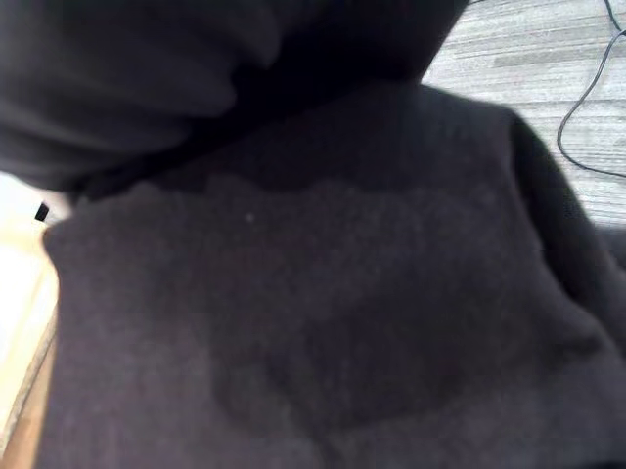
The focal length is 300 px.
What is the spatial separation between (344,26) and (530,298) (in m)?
0.072

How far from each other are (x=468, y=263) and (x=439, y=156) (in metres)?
0.027

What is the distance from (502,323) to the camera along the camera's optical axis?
0.066 metres

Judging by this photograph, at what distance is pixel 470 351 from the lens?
0.206 ft

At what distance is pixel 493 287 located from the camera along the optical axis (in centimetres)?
7.0

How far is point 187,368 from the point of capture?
0.070 meters

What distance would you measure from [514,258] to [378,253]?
3.2cm

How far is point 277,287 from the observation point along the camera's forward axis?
0.237 ft

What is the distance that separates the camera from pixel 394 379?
0.207ft

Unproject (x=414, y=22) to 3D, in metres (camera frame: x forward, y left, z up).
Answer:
(0.069, -0.024, 0.051)

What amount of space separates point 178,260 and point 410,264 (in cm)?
5.8

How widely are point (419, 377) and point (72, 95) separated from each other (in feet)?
0.282

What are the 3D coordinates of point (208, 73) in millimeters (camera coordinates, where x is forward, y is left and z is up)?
(61, 19, 35)

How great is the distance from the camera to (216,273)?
0.079 meters

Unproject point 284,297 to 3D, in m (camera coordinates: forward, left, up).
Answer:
(0.071, 0.005, -0.011)

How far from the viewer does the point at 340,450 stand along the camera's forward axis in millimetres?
64

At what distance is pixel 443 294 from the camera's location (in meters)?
0.069
